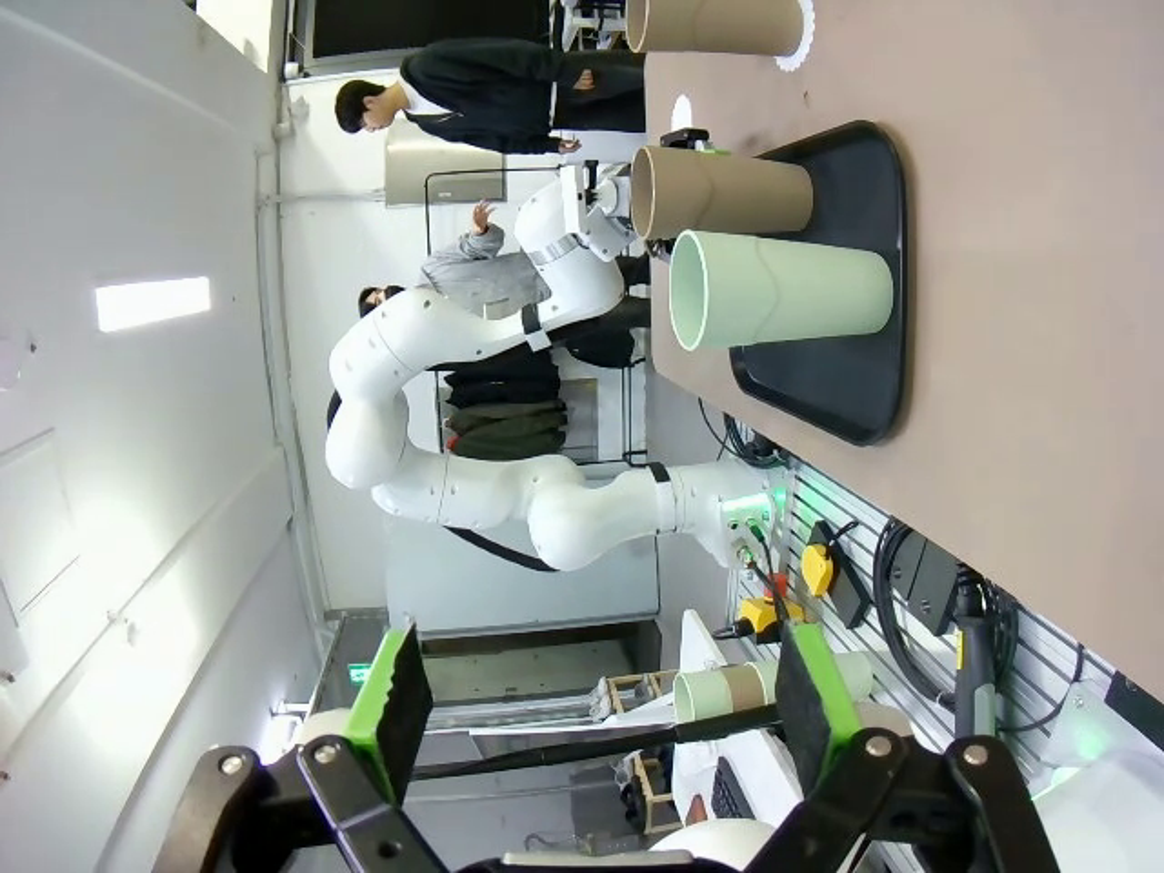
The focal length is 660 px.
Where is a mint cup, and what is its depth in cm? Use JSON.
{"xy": [741, 290], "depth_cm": 42.6}
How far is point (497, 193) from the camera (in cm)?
429.8
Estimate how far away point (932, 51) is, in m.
0.354
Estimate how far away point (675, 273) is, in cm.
49.6
